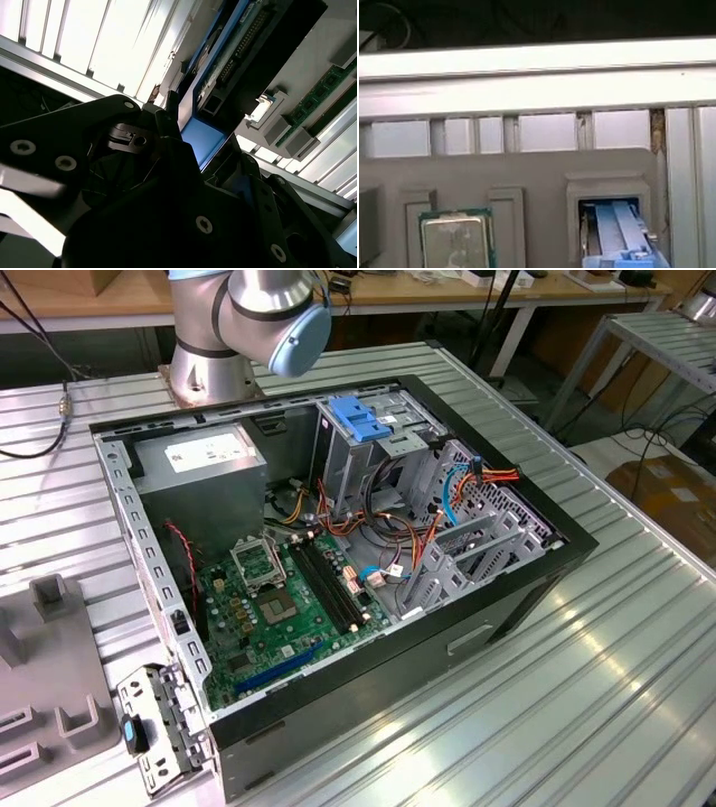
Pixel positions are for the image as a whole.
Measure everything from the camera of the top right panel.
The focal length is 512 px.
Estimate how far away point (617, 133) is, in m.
0.279
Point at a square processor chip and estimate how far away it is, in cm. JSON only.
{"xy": [458, 245], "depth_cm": 25.7}
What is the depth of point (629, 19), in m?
1.113
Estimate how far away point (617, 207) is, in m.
0.220
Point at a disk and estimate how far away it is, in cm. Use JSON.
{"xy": [623, 236], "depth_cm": 16.9}
